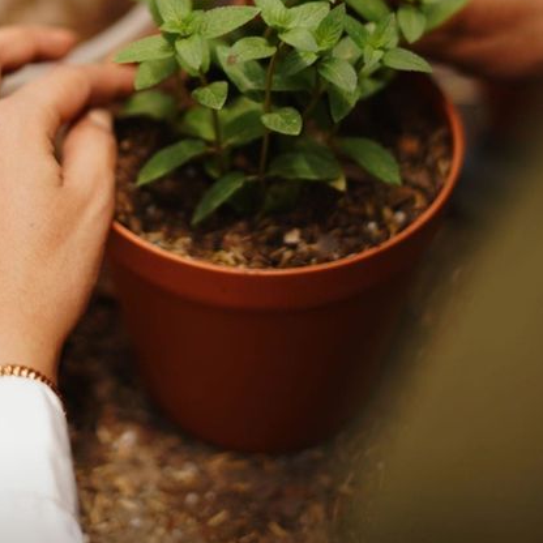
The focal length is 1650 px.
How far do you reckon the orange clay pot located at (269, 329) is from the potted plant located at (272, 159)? 6.7 centimeters.
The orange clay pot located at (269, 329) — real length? 14.6 centimeters.
